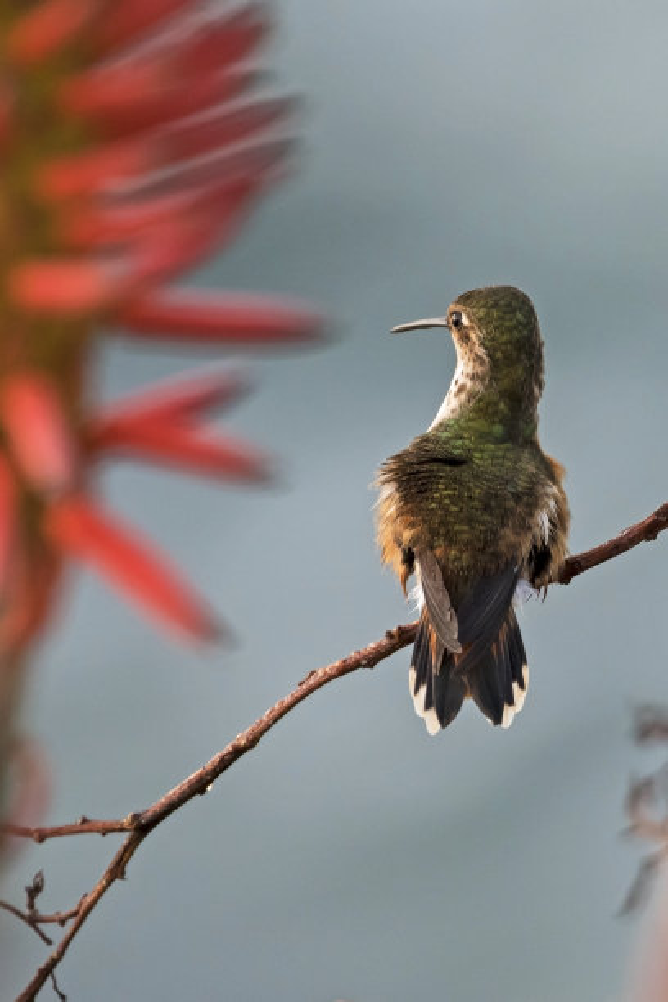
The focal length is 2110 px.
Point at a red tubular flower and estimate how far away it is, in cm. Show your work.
Pixel: (128, 565)
Edges: (51, 505), (216, 636)
Size in pixels = sqrt((216 - 51)^2 + (636 - 505)^2) = 211 px
Real size: about 3.2 cm
Distance = focal length * real size / size in pixels = 2110 * 3.2 / 211 = 32.0 cm
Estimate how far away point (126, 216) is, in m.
0.32
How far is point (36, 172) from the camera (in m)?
0.32
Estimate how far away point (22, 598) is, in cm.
32.4
